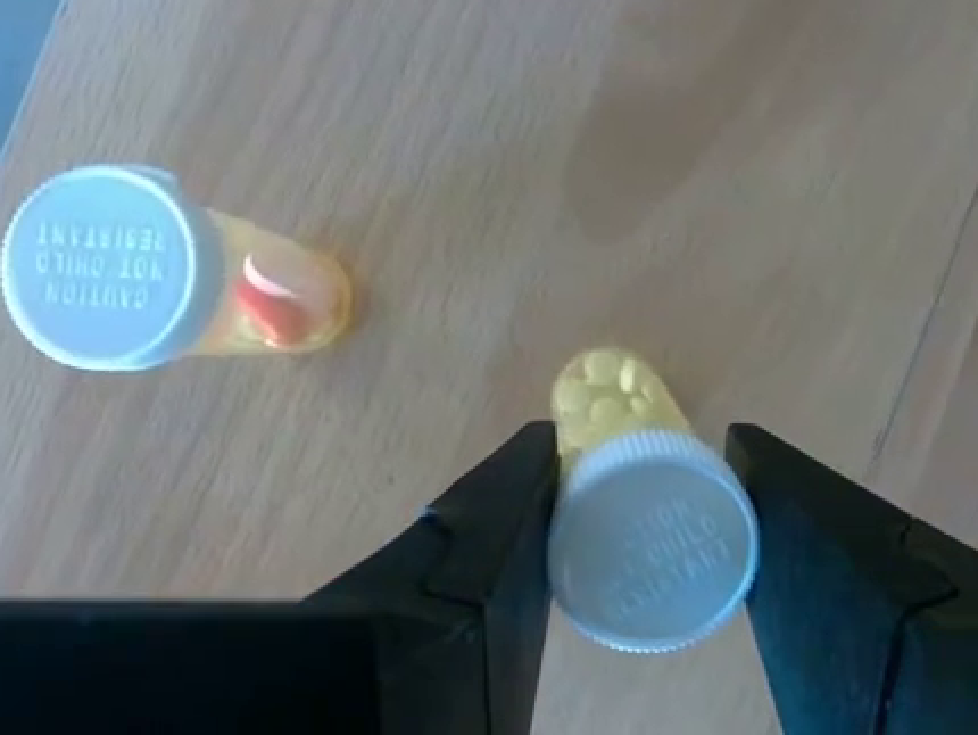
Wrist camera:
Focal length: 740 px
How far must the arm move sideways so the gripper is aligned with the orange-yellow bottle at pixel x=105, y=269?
0.070 meters to the left.
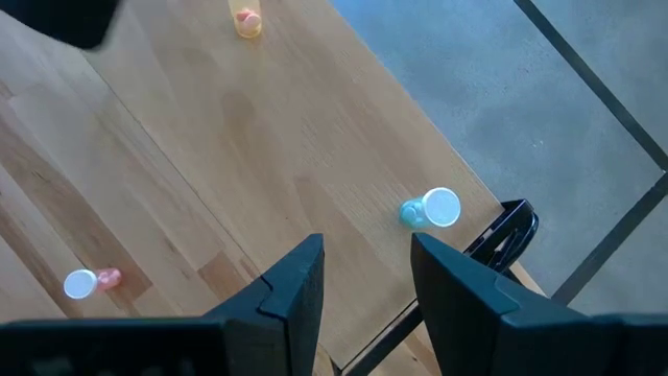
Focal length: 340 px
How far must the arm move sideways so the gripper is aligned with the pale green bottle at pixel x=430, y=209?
0.049 meters to the right.
